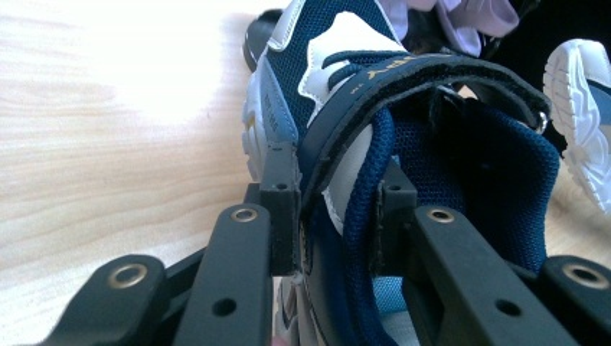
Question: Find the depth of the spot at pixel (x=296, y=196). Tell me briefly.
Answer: I'd say 0.083 m.

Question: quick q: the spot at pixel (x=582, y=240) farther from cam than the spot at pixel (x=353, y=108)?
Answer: yes

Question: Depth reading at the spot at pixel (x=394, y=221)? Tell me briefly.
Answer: Somewhere near 0.080 m.

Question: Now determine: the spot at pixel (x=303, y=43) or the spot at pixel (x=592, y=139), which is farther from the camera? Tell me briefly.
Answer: I think the spot at pixel (x=592, y=139).

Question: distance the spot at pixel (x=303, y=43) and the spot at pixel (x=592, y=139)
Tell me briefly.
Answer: I'd say 0.395 m.

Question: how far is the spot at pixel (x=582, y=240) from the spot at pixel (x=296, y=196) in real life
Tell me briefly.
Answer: Close to 0.511 m.

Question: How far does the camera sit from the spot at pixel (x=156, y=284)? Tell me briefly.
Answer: Its depth is about 0.057 m.

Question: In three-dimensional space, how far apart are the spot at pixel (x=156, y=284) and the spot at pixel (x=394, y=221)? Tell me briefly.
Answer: Around 0.056 m.

